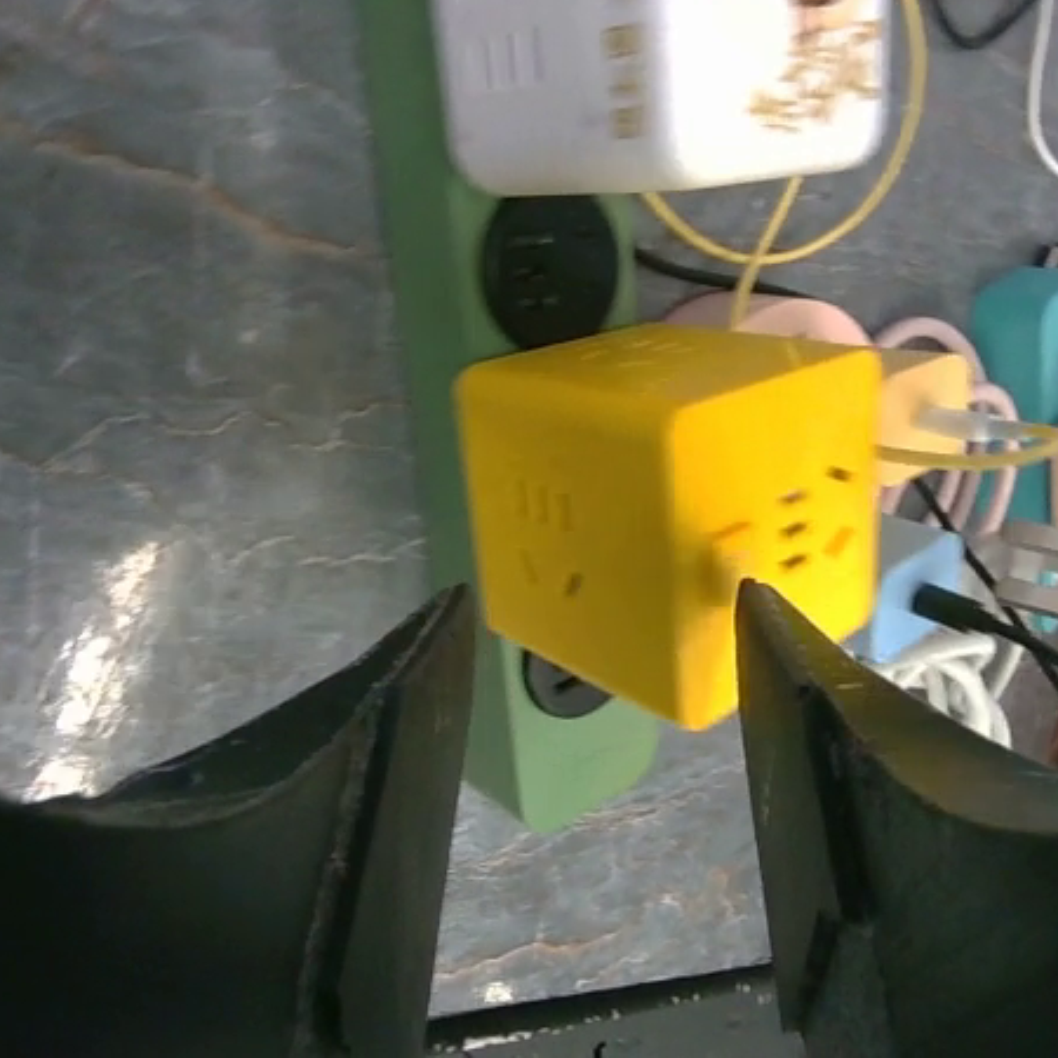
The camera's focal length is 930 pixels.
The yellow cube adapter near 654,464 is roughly 3 in across.
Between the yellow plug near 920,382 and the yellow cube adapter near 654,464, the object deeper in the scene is the yellow plug.
